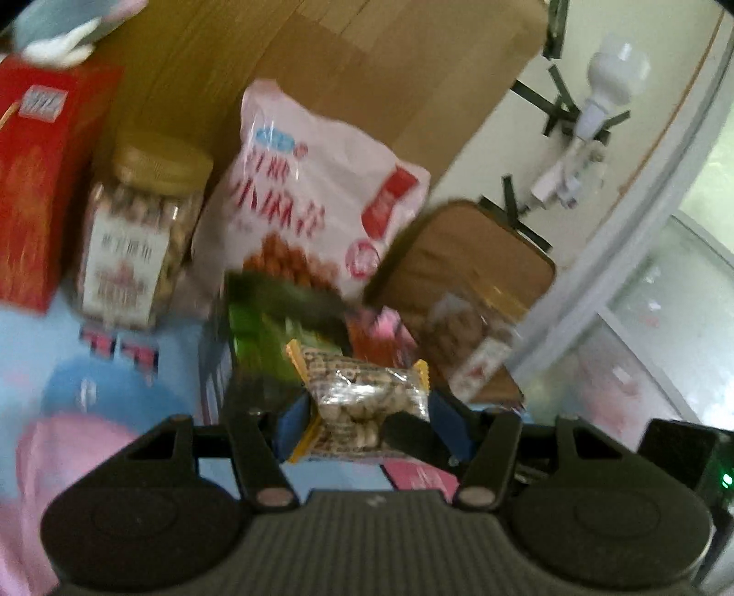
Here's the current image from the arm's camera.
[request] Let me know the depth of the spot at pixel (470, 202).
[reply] It's about 43 centimetres away.
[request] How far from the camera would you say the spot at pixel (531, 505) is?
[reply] The depth is 5 centimetres.
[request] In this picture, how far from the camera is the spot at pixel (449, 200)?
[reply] I'd estimate 43 centimetres.
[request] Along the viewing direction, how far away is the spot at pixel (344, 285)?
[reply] I'd estimate 35 centimetres.
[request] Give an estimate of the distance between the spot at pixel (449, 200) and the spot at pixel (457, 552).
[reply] I'd say 44 centimetres.
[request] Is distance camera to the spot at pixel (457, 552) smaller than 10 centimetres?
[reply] yes
